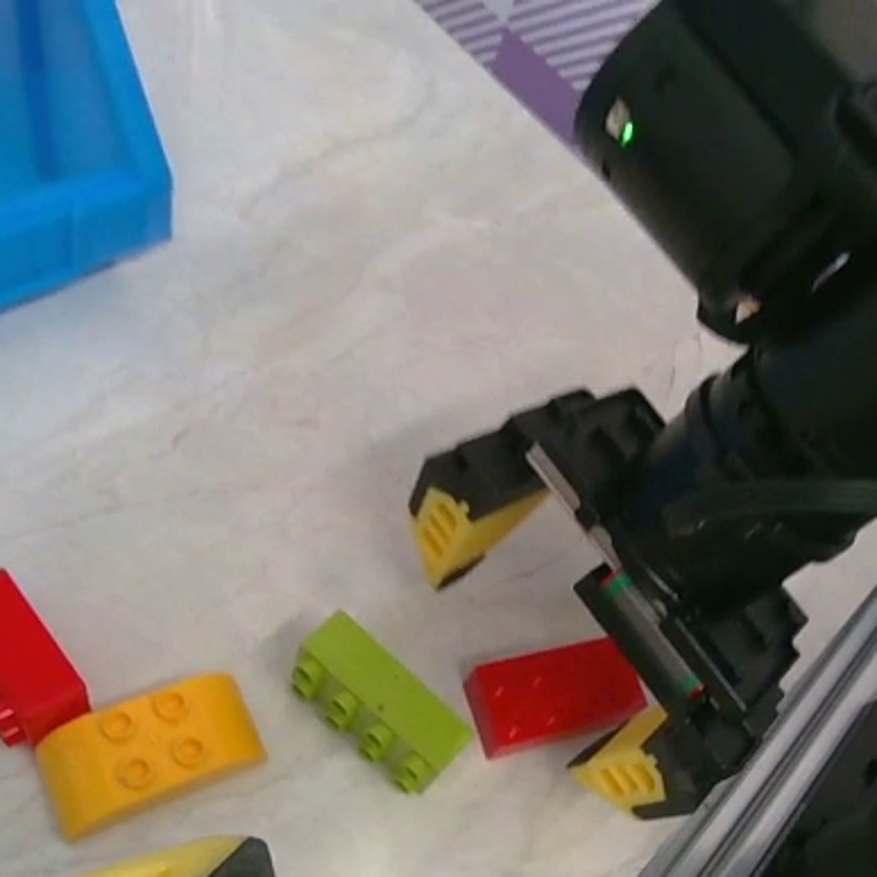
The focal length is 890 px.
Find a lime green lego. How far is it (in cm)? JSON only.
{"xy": [347, 674], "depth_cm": 29.6}
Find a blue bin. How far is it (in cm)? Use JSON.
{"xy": [10, 168], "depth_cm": 37.6}
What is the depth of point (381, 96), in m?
0.50
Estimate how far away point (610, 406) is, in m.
0.28
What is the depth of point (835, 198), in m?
0.19
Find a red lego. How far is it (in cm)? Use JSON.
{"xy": [21, 678], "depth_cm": 26.0}
